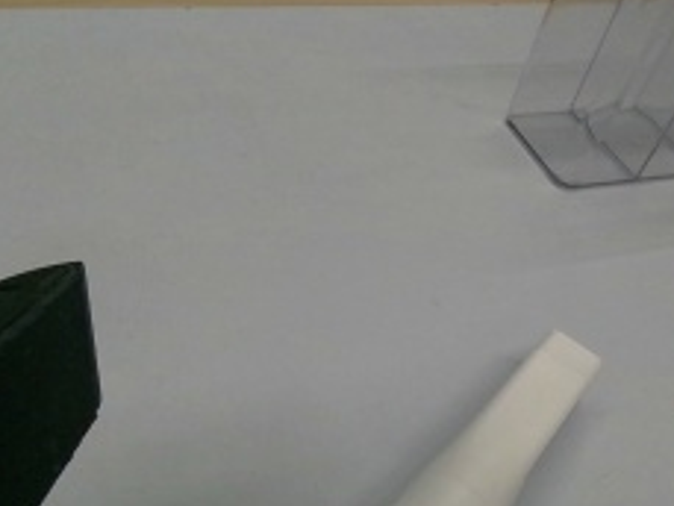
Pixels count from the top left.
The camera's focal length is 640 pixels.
Camera distance of pixel 578,175, in cm?
Answer: Close to 30.2 centimeters.
Range to pixel 366,398, in cm?
Answer: Looks like 20.0 centimeters.
Estimate the distance that separates pixel 366,398 and pixel 643,345. Answer in cm.
Answer: The distance is about 11.0 centimeters.
Depth comparison between pixel 298,380 and pixel 643,345: which is farther?
Answer: I think pixel 643,345.
Give me the range from the camera to pixel 419,366. Answer in cm.
Answer: Estimated at 21.1 centimeters.
Are the camera and pixel 398,301 separated by more than 30 centimeters?
Answer: No.
What's the z-distance of pixel 172,313 from the camera, in cm?
Answer: Roughly 21.2 centimeters from the viewpoint.
